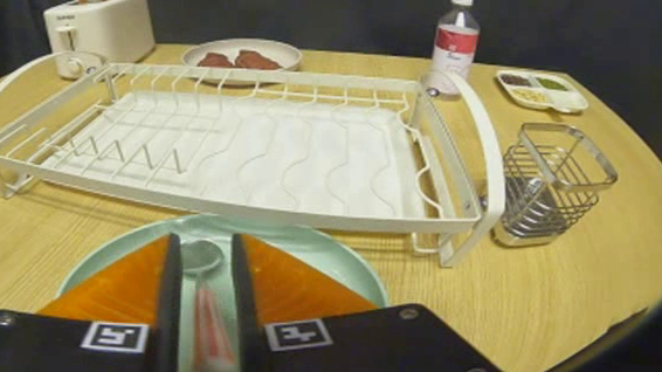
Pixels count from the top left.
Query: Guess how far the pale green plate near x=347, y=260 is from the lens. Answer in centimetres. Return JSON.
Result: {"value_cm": 25.8}
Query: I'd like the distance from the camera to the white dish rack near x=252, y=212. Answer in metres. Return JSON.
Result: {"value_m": 0.254}
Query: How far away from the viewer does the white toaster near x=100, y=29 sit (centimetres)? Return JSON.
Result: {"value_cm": 46.0}
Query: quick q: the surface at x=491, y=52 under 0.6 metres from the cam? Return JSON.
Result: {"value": false}
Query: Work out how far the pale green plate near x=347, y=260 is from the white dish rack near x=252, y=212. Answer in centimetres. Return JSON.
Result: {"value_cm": 7.6}
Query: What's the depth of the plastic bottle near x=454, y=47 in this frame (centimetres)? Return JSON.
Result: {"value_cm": 49.7}
